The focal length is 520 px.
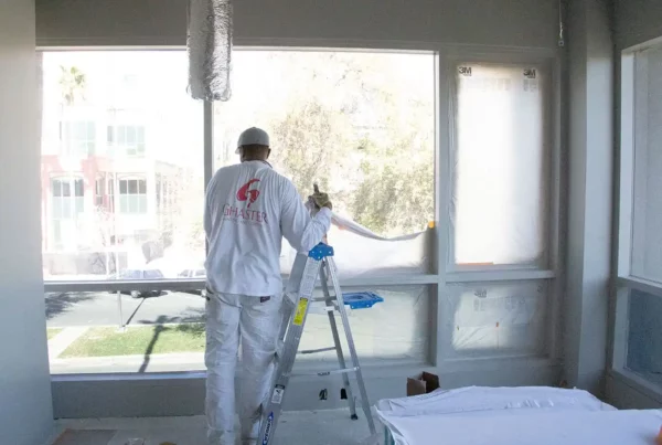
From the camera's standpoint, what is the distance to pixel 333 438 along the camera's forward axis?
9.32ft

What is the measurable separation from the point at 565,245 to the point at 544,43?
1305 millimetres

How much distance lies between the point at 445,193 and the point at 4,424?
2.63 metres

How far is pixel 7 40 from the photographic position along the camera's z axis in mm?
2443

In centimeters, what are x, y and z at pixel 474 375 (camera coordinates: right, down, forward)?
(93, 99, 333)

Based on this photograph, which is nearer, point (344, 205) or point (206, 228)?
point (206, 228)

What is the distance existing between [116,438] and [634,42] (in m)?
3.67

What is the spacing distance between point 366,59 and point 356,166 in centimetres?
67

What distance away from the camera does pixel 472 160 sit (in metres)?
3.31

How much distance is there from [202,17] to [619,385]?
10.4 ft

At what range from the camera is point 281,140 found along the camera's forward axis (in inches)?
125

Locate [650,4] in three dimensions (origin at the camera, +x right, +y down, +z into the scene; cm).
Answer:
(177, -120, 285)

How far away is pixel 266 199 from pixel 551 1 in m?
2.27

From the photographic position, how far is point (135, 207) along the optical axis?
313cm

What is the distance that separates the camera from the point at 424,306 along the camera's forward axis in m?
3.36

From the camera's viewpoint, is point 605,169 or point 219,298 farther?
point 605,169

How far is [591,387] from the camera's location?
324 cm

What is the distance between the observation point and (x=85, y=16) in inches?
117

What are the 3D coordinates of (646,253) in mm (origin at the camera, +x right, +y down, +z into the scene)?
(1895, 186, 3100)

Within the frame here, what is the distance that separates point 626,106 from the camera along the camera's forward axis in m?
3.09

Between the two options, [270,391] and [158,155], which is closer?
[270,391]
